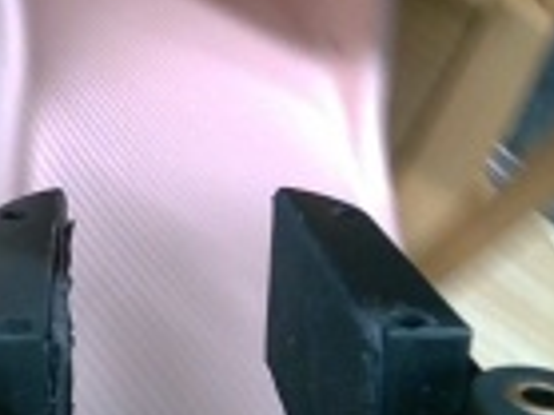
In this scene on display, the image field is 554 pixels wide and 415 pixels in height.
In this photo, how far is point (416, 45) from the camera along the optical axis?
26.7 cm

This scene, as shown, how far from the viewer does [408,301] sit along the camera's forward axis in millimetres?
81

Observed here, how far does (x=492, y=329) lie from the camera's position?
0.473m

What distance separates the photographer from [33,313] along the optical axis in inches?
2.92

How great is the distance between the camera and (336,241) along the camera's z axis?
9.3 centimetres

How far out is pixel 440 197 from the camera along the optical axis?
0.236m

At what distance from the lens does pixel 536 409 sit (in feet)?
0.244

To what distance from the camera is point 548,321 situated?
49.0cm
